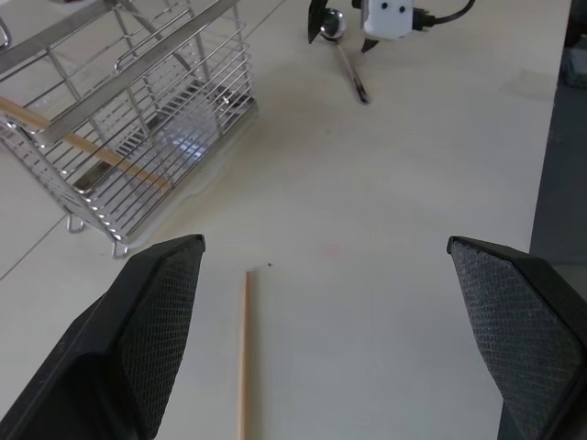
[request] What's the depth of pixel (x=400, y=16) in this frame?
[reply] 33.8 centimetres
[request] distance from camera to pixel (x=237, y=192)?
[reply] 34.0 centimetres
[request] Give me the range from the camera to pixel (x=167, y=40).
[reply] 24.2 centimetres
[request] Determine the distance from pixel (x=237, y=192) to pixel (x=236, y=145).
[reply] 5.9 centimetres
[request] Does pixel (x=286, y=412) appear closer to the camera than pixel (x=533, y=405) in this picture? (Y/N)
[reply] N
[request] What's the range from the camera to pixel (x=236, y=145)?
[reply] 37.1 centimetres
